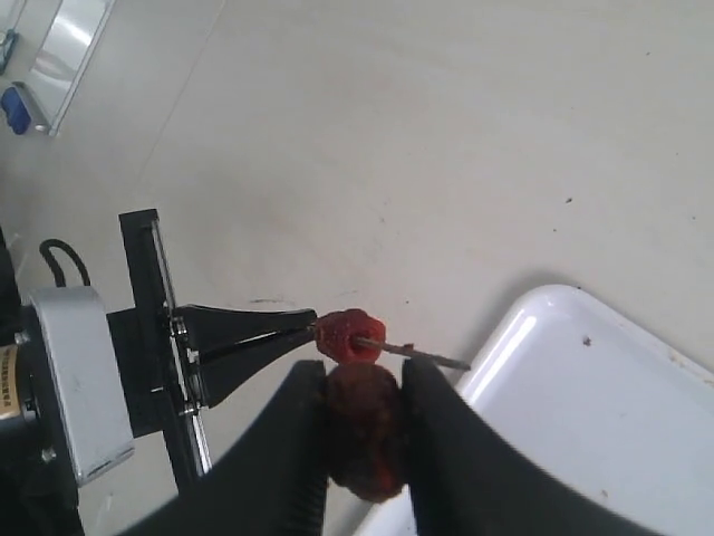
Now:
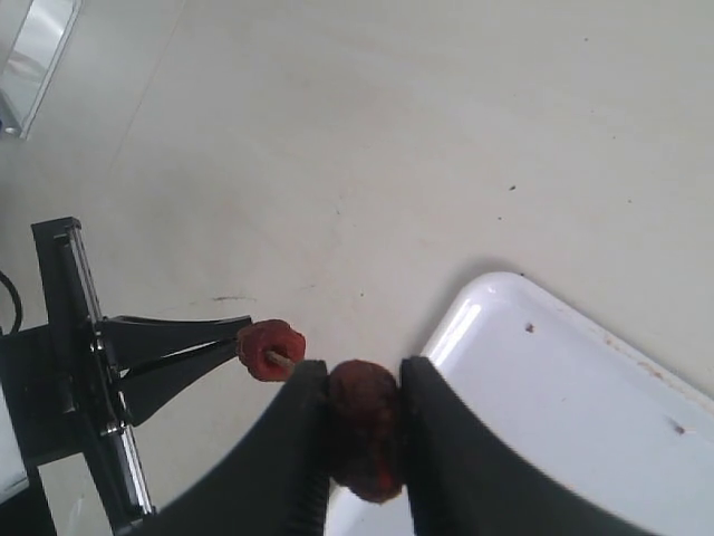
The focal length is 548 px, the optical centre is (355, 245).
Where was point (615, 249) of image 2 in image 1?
[678, 265]
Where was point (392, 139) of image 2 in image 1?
[439, 147]
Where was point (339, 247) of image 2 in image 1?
[383, 254]
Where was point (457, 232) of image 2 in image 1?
[509, 243]
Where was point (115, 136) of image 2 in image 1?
[148, 137]
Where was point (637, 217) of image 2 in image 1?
[702, 233]
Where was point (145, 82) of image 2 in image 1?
[180, 84]
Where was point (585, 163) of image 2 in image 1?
[646, 178]
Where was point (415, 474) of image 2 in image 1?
on the gripper
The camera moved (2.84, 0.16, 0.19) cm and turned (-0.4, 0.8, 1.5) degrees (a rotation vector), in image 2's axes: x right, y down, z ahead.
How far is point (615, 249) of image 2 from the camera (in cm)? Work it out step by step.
Same point in image 1: (678, 265)
Lens distortion: small
Corrected for the turn = (678, 265) rotated by (0.4, -0.8, -1.5) degrees = (668, 253)
Parallax in x = 668 - 615 = 53 px
Pixels from centre = 668 - 355 = 313 px
Depth = (focal length * move right - pixels from centre * move ahead) / parallax = (548 * 2.84 - 313 * 0.19) / 53 = (1556.32 - 59.47) / 53 = 1496.85 / 53 = 28.2 cm
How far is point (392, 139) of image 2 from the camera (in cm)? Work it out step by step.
Same point in image 1: (439, 147)
Lens distortion: small
Corrected for the turn = (439, 147) rotated by (0.4, -0.8, -1.5) degrees = (429, 141)
Parallax in x = 429 - 392 = 37 px
Pixels from centre = 429 - 355 = 74 px
Depth = (focal length * move right - pixels from centre * move ahead) / parallax = (548 * 2.84 - 74 * 0.19) / 37 = (1556.32 - 14.06) / 37 = 1542.26 / 37 = 41.7 cm
